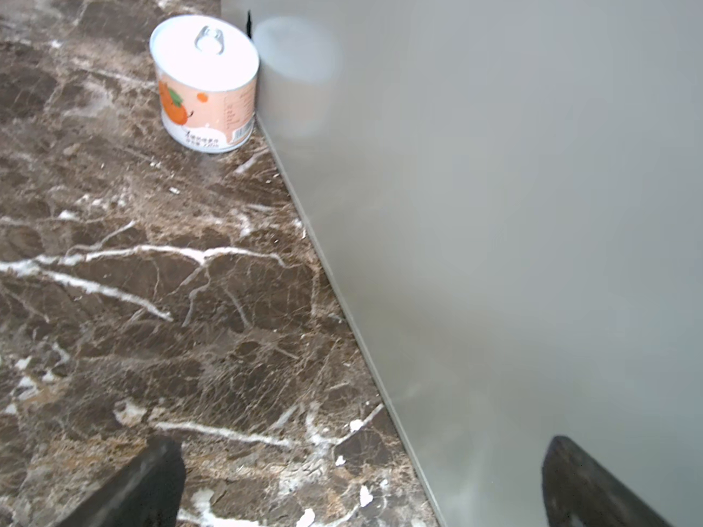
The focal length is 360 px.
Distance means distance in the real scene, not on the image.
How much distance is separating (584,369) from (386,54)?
14.6 cm

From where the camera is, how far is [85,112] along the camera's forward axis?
0.292 metres

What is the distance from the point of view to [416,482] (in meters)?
0.247

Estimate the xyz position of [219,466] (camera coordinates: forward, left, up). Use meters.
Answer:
(0.219, 0.078, -0.112)

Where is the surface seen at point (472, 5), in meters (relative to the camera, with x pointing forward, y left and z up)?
(0.123, -0.042, 0.084)

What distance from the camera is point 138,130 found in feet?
0.983

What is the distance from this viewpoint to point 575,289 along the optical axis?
12.1 centimetres

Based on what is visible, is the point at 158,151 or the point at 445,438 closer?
the point at 445,438

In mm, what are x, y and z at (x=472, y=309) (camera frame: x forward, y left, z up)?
(164, -55, -20)

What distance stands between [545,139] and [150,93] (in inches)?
12.97

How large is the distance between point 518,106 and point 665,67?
0.040 m

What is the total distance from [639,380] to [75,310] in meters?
0.288

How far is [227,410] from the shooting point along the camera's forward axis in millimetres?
232

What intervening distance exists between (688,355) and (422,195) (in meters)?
0.109

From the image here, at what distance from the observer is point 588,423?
13.1cm

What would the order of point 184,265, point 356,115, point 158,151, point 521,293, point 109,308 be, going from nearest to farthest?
point 521,293
point 356,115
point 109,308
point 184,265
point 158,151

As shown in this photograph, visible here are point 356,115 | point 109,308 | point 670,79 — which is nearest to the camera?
point 670,79

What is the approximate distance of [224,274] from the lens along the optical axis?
0.269m

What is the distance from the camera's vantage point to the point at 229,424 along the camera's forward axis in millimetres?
229

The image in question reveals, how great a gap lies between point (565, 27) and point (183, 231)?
0.847ft

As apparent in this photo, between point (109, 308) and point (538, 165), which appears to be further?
point (109, 308)

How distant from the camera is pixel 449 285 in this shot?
0.173m

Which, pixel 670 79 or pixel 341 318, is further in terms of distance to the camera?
pixel 341 318
